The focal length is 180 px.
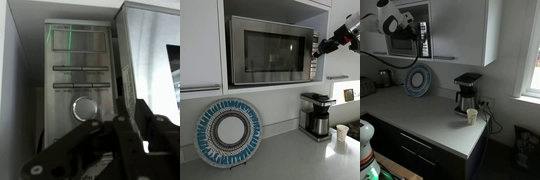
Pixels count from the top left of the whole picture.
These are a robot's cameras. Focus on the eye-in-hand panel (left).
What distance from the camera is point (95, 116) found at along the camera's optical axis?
0.205m

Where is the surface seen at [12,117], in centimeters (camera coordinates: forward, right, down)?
(23.6, -9.8, 3.5)

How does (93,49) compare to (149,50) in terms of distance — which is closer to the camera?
(149,50)

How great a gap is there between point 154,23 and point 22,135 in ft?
0.841

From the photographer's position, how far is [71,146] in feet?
0.320

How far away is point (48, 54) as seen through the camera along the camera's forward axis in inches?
8.79

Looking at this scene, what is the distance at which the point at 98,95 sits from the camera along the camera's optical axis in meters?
0.220

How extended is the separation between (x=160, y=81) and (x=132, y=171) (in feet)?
0.486

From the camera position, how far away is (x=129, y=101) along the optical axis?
204mm

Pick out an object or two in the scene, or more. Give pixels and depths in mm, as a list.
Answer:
- niche side wall [12, 99]: 243 mm
- control panel [82, 57]: 229 mm
- round knob [84, 108]: 202 mm

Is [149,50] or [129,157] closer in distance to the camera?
[129,157]

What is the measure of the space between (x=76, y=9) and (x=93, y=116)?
143mm

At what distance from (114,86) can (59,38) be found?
92mm

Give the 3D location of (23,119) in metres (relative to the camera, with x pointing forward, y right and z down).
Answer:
(0.321, -0.115, 0.051)

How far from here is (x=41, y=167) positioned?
0.276ft

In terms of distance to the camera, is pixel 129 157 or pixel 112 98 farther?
pixel 112 98

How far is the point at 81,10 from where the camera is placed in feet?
0.802

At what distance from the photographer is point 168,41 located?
0.219 m
